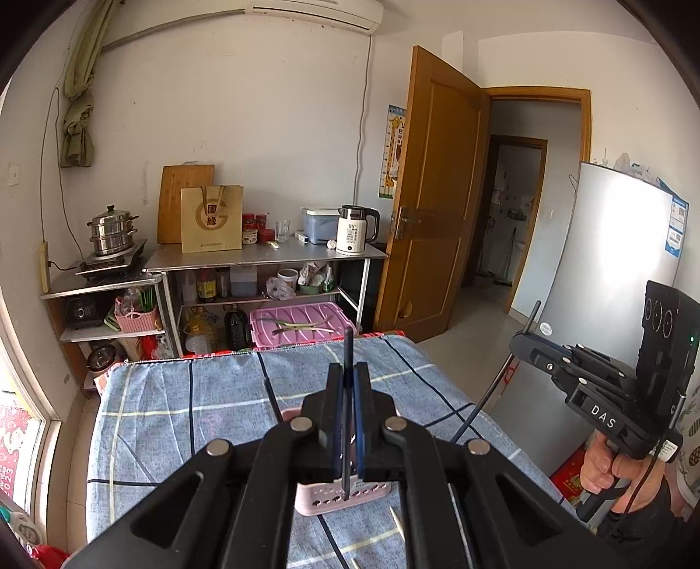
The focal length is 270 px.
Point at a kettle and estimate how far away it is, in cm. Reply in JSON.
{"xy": [351, 240], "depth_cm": 129.4}
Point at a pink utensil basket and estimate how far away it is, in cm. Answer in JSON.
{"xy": [314, 498], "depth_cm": 26.8}
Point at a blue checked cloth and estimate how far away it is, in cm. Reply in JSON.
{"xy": [147, 431], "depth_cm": 33.8}
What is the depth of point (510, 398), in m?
1.012
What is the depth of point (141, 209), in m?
1.123
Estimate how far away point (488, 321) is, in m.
2.455
